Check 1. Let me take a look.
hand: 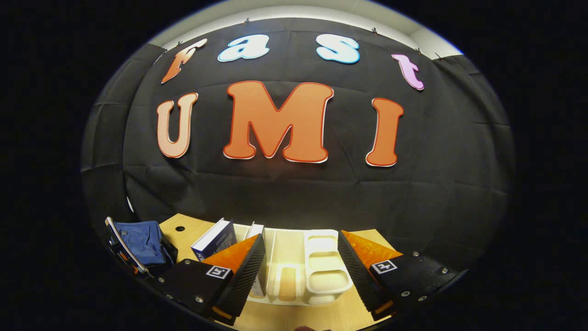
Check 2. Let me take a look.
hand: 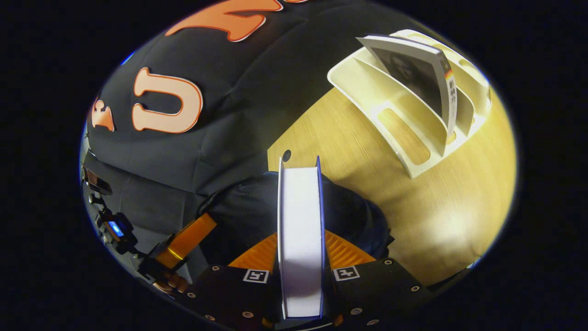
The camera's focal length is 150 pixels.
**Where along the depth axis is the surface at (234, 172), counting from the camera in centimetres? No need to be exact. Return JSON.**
{"answer_cm": 71}

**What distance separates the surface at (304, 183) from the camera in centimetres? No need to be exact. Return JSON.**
{"answer_cm": 13}

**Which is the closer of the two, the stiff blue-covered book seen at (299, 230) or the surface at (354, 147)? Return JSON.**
{"answer": "stiff blue-covered book seen at (299, 230)"}

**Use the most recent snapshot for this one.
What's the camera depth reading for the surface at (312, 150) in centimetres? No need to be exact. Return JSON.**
{"answer_cm": 49}

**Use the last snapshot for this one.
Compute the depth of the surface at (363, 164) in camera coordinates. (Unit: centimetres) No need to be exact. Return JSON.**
{"answer_cm": 34}

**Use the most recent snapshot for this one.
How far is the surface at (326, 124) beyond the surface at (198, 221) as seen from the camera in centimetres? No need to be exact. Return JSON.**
{"answer_cm": 32}

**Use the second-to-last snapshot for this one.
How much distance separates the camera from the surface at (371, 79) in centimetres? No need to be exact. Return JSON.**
{"answer_cm": 41}

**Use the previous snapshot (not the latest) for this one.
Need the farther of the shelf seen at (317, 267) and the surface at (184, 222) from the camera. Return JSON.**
{"answer": "surface at (184, 222)"}

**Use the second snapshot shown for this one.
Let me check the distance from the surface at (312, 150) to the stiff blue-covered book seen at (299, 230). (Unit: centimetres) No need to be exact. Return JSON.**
{"answer_cm": 41}

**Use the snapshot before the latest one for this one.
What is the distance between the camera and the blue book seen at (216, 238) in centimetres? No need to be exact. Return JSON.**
{"answer_cm": 24}

